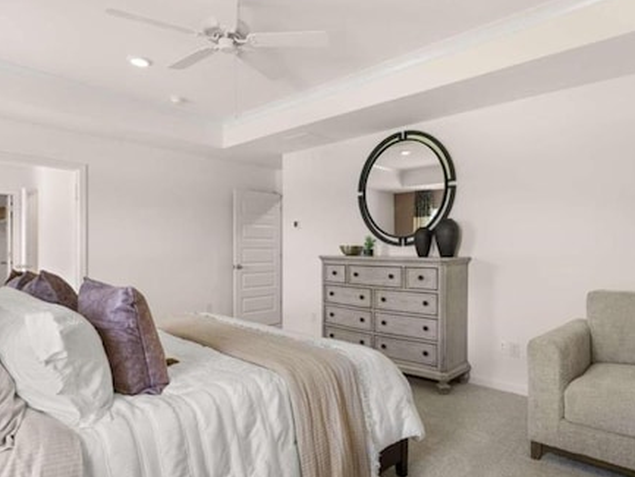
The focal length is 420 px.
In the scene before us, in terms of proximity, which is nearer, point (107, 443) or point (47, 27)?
point (107, 443)

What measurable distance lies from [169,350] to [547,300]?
2.66 meters

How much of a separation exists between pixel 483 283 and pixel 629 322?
1196mm

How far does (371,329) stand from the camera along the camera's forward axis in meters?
3.69

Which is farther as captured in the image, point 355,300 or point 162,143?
point 162,143

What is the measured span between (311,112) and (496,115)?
5.35 feet

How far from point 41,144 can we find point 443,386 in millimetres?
4328

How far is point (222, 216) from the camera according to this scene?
19.0 feet

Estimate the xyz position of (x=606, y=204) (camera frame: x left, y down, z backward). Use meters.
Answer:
(-2.06, -0.24, -2.83)

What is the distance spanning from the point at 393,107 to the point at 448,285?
1511 mm

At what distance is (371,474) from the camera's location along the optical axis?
5.91ft

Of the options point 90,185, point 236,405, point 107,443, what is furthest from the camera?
point 90,185

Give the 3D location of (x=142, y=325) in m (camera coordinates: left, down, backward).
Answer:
(0.65, 0.33, -1.67)

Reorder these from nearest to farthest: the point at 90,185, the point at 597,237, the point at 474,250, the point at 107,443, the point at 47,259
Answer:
the point at 107,443
the point at 597,237
the point at 474,250
the point at 90,185
the point at 47,259

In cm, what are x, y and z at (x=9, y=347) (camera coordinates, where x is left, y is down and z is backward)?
(97, 35, -145)

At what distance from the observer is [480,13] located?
2520 millimetres

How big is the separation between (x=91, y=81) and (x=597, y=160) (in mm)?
4145

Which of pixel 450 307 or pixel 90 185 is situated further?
pixel 90 185

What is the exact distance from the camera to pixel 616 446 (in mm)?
1891

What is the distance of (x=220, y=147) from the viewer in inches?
201

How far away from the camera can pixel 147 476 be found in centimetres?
130

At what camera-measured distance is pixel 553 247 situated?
308cm

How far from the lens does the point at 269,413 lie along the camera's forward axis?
5.21ft
